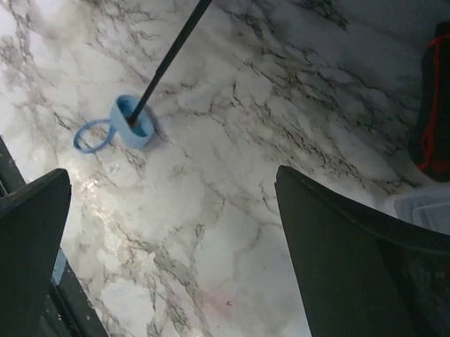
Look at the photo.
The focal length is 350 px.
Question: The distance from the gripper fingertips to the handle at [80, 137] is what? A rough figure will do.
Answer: 26 cm

